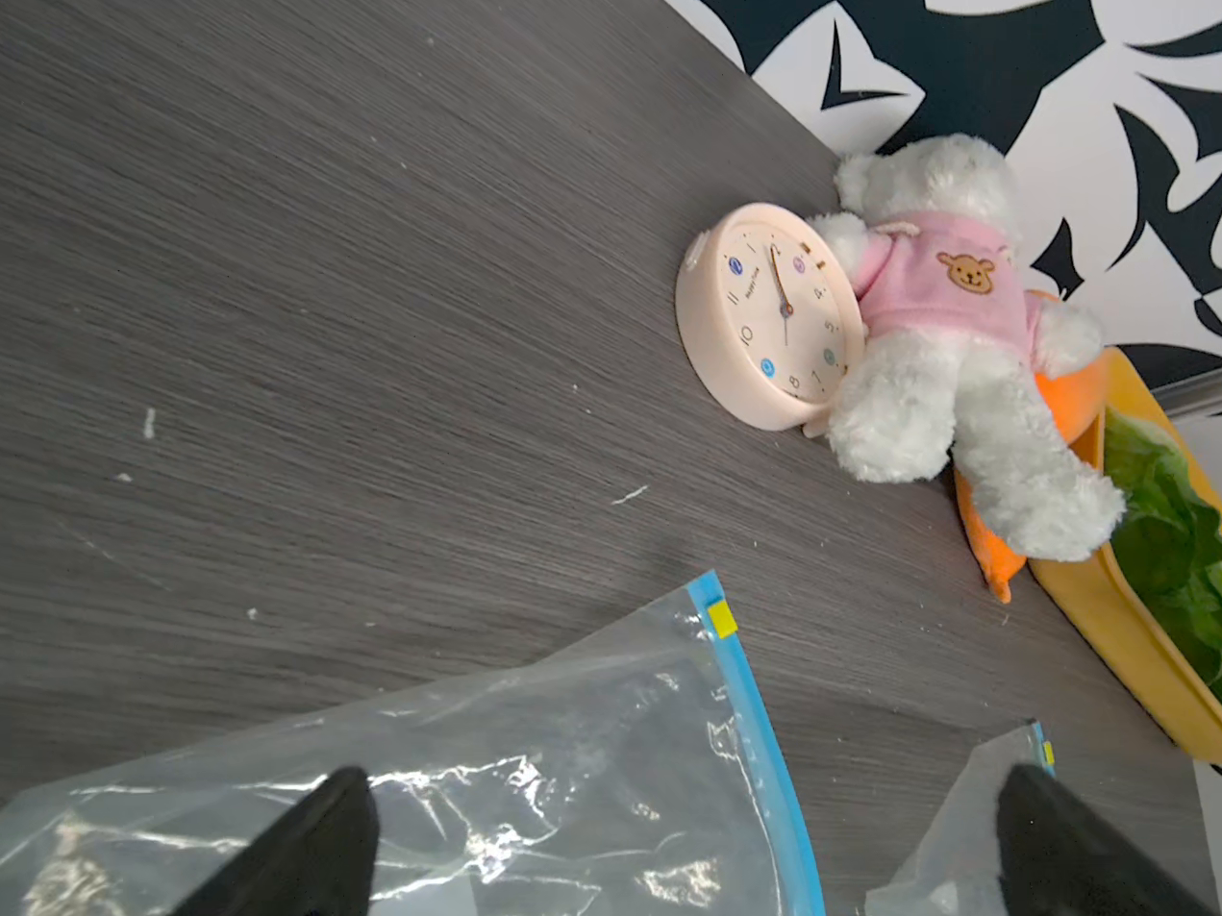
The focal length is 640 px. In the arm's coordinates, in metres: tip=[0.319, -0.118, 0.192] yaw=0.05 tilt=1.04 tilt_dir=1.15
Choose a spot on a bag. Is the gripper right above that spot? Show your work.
Bag: pixel (596, 873)
Going straight down, the gripper lands at: (372, 767)
Offset right in the image ≈ 0.092 m
Offset up in the image ≈ -0.039 m
Image right, in the arm's axes = (cos(yaw), sin(yaw)) = (cos(0.05), sin(0.05)) = (0.999, 0.050)
Image up, in the arm's axes = (-sin(yaw), cos(yaw)) = (-0.050, 0.999)
Move = offset right · image right + offset up · image up = 0.092 · (0.999, 0.050) + (-0.039) · (-0.050, 0.999) = (0.094, -0.034) m
Target = tip + move = (0.319, -0.118) + (0.094, -0.034) = (0.413, -0.152) m
Length of the move = √(0.094² + (-0.034)²) = 0.100 m
Lined up (within 0.02 m)? 0.100 ≥ 0.02, so no
